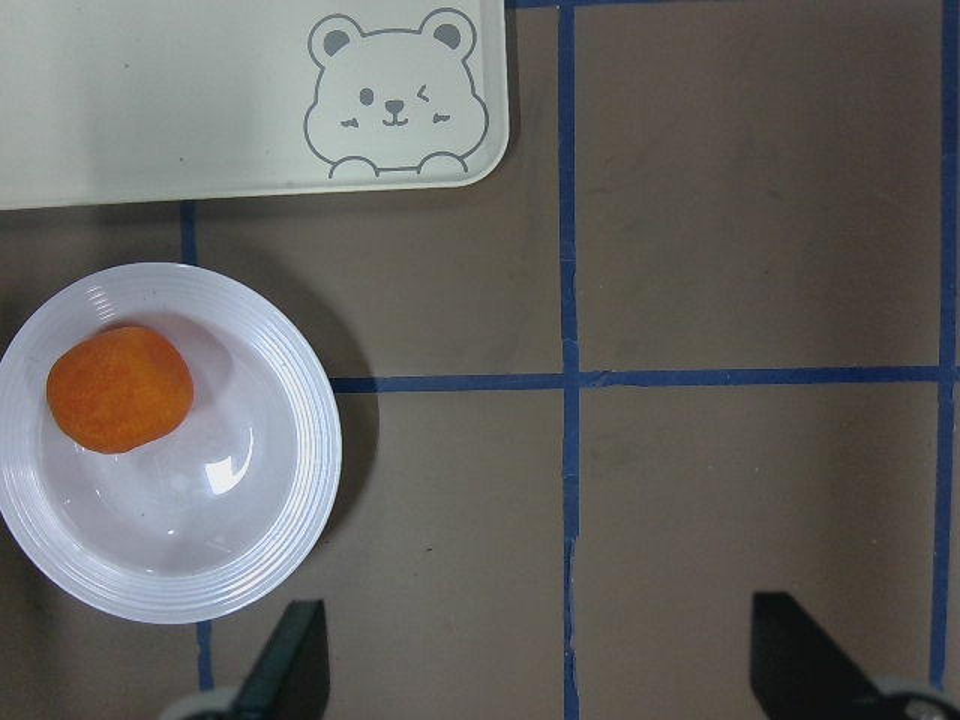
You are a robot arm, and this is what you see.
Seen from the camera, to align the gripper with the orange located at (122, 386), should I move the gripper right or left? Return JSON.

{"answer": "left"}

From the wrist camera's view, which side of the orange located at (122, 386) faces away from the gripper: left or right? Return JSON.

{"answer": "left"}

Is the strip of image to the left of the round plate located at (177, 528) narrower than the strip to its right? Return JSON.

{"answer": "yes"}

